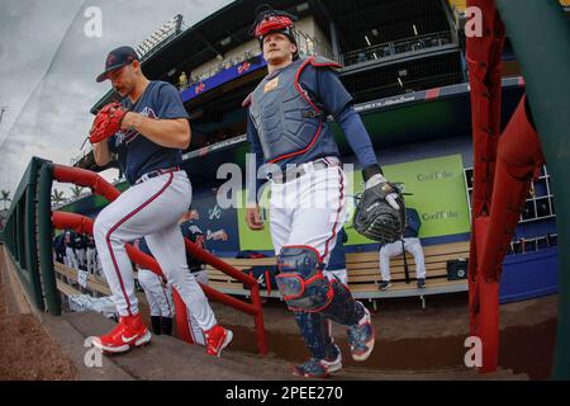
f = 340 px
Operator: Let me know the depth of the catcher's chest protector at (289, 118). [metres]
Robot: 1.8 m
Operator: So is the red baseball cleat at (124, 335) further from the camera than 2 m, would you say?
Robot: no
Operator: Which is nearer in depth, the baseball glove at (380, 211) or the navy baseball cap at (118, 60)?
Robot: the baseball glove
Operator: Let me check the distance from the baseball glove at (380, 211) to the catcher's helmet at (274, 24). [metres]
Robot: 1.2 m
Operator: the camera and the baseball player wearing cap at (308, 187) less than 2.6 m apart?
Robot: yes
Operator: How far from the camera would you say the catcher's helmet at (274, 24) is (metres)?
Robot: 1.8 m
